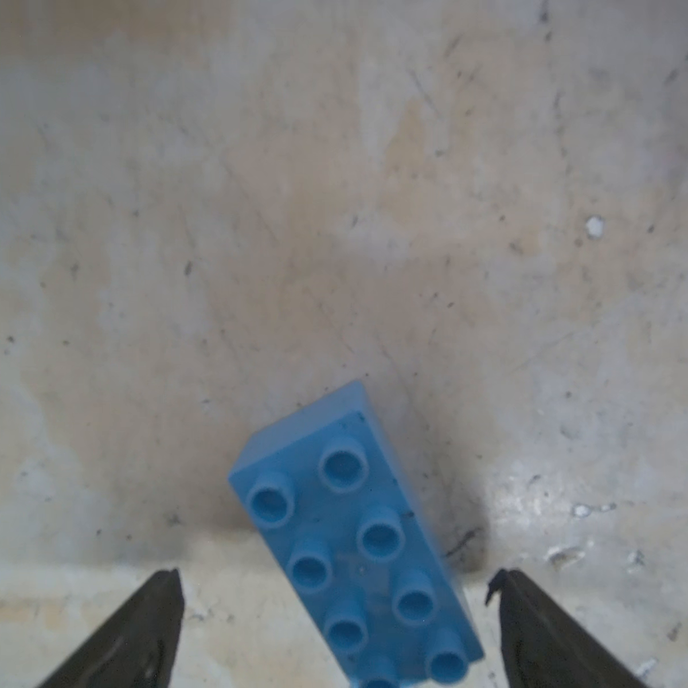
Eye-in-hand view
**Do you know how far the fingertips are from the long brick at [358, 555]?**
23mm.

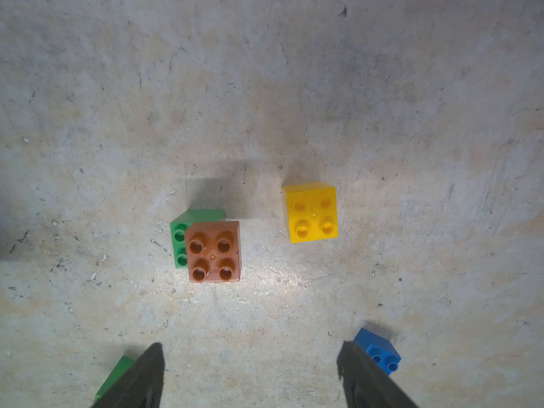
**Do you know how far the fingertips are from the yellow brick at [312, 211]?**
84mm.

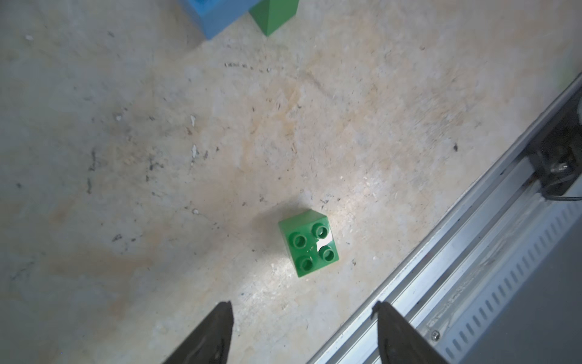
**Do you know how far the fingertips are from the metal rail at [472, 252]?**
225mm.

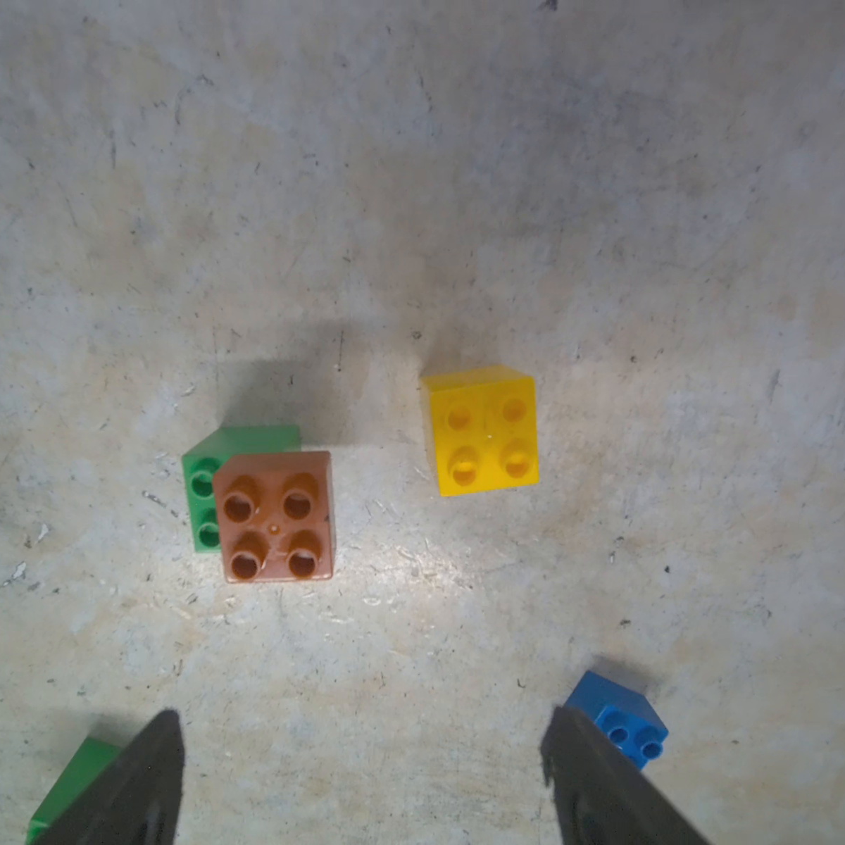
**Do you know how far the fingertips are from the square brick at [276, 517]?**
57mm.

